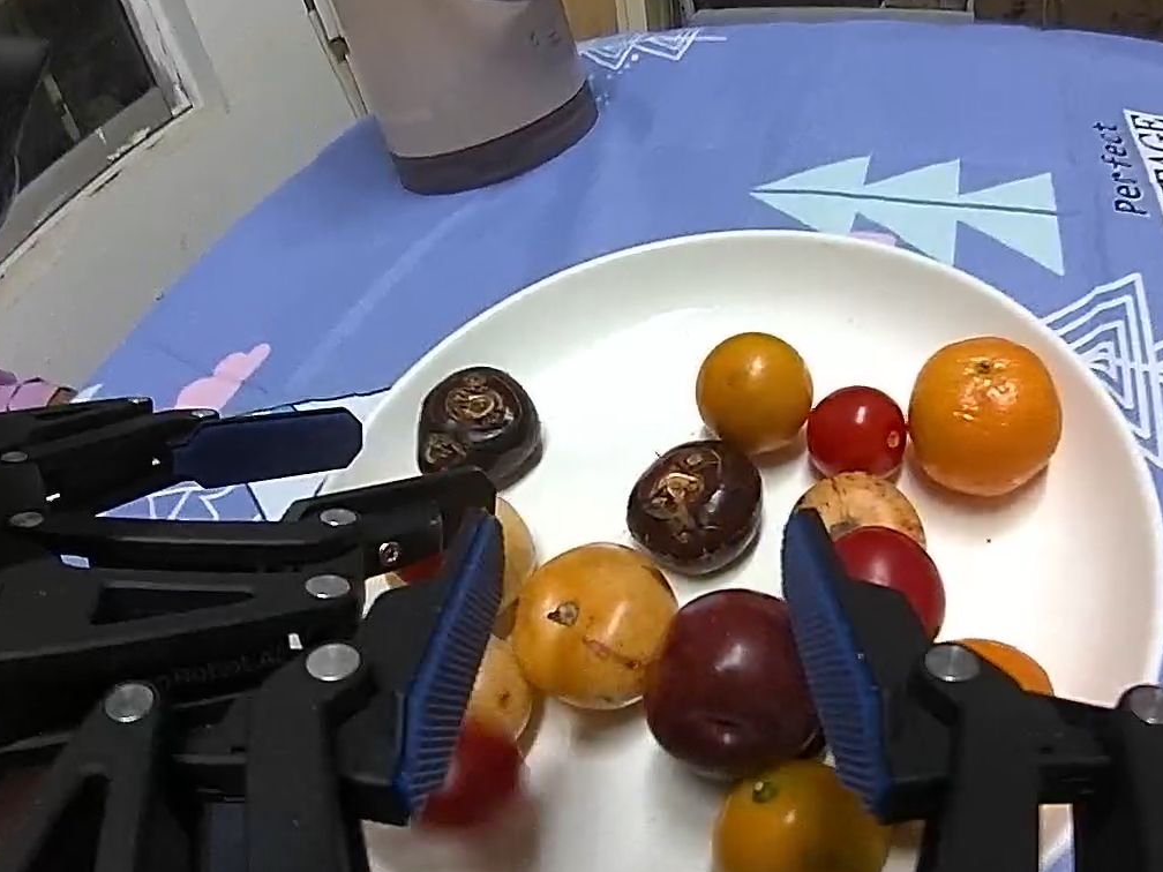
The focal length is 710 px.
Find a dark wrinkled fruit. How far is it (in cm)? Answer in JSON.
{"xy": [692, 511], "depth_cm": 19.6}
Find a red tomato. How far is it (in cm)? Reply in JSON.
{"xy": [858, 428], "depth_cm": 19.9}
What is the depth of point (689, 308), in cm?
27.9
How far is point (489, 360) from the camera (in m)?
0.270
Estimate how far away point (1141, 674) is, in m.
0.122
